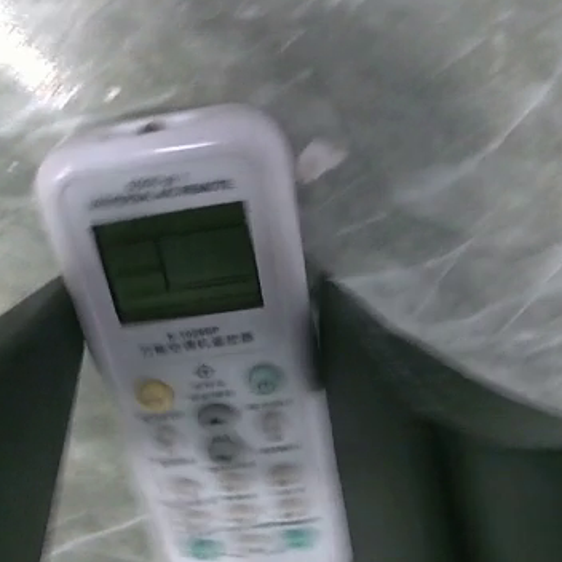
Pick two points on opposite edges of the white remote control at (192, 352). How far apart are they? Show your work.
Physical size ~ 4.4 cm
Opposite edges: (101, 366), (310, 335)
Size in the image = sqrt((310 - 101)**2 + (366 - 335)**2) = 211 px
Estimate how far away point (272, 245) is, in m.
0.119
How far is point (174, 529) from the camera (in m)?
0.150
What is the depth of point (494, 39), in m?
0.125
